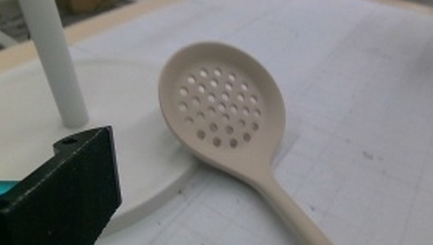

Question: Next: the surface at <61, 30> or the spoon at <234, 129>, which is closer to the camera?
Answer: The surface at <61, 30>

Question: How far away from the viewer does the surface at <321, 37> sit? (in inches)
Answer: 17.1 inches

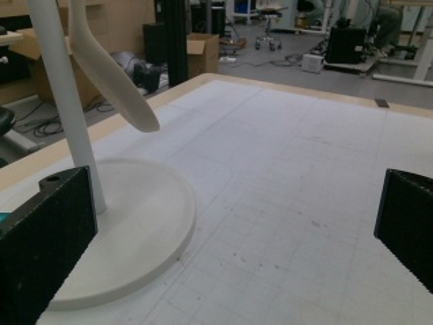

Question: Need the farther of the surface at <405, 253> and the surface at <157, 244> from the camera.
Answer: The surface at <157, 244>

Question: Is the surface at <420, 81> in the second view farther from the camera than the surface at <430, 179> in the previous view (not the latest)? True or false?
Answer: True

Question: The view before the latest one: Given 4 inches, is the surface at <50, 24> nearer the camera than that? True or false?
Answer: False

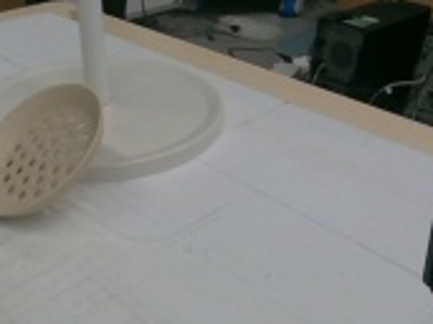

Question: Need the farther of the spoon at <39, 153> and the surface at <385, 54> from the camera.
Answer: The surface at <385, 54>

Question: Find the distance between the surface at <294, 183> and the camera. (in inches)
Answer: 15.1 inches

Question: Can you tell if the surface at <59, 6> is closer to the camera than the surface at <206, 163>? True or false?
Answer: False

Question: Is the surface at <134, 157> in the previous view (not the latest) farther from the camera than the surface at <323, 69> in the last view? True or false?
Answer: False

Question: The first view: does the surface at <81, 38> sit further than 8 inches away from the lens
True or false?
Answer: True

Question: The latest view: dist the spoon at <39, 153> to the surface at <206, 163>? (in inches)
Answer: 4.7 inches

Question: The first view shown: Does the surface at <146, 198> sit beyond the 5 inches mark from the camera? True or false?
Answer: True

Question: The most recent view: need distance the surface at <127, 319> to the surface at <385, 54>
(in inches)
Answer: 63.7 inches

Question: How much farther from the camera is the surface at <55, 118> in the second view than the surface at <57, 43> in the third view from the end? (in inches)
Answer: 77.2 inches

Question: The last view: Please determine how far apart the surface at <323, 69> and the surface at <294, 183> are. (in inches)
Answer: 57.0 inches

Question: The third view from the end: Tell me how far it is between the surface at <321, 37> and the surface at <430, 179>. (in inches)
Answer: 9.8 inches

